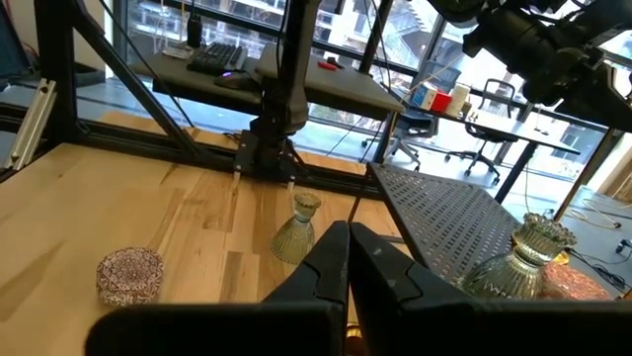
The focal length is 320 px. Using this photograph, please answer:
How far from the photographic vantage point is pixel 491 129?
2.41 meters

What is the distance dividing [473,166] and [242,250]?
12.038 feet

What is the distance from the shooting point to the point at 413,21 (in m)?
3.34

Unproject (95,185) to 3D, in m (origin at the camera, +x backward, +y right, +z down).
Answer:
(-0.484, -0.344, 0.009)

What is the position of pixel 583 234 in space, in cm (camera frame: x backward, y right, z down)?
(-309.9, 255.5, 54.0)

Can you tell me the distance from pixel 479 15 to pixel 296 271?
17.37 inches

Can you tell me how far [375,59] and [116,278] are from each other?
354.5 cm

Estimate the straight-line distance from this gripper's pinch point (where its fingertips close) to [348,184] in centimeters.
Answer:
60.3

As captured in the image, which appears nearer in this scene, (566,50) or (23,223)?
(566,50)

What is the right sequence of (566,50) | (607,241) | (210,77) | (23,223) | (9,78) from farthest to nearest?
(607,241) > (9,78) > (210,77) > (23,223) > (566,50)

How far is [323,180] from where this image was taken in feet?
2.29

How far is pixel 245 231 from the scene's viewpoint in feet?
1.62

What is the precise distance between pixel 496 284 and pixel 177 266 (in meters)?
0.35

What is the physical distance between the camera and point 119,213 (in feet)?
1.48

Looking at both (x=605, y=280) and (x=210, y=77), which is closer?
(x=210, y=77)

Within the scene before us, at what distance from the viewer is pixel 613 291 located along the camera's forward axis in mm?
2325

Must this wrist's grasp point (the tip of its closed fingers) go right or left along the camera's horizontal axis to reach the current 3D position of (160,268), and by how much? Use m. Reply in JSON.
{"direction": "left", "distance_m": 0.182}

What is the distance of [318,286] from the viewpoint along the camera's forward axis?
0.06 m

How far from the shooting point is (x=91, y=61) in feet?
8.95

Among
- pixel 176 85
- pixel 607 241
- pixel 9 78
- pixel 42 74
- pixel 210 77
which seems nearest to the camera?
pixel 42 74

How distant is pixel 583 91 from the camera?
33.7 centimetres

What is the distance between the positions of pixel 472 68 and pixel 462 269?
3.75 meters

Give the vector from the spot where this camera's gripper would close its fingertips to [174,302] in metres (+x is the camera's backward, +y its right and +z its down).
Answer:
(-0.247, -0.175, 0.118)

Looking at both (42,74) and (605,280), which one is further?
(605,280)

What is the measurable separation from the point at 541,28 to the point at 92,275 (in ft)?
1.89

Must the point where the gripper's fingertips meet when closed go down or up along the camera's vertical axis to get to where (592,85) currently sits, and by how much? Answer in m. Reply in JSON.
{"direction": "up", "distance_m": 0.116}

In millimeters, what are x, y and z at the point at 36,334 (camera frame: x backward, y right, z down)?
(-289, -259, 141)
